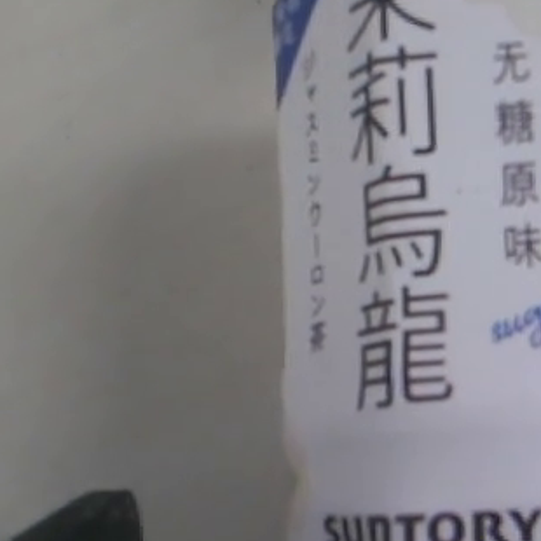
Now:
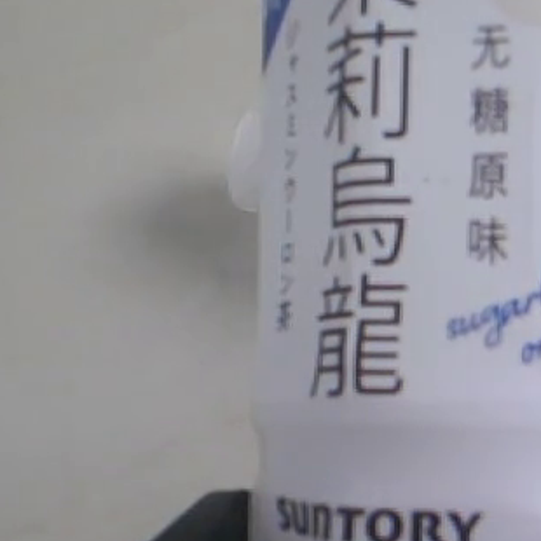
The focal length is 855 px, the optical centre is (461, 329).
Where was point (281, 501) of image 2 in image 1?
moved
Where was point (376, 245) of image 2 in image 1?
moved
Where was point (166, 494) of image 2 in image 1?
out of view
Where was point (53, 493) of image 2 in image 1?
out of view
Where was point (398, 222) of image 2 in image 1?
moved
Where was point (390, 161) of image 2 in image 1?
moved
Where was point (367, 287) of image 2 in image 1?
moved
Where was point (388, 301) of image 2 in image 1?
moved
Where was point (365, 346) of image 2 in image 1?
moved
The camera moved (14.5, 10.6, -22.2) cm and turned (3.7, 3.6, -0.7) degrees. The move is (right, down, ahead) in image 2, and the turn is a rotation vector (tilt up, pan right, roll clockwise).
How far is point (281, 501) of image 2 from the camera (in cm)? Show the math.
In image 1: it moved, so can't triangulate
Depth: about 10.4 cm
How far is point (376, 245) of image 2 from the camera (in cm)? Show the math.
In image 1: it moved, so can't triangulate
Depth: about 10.0 cm
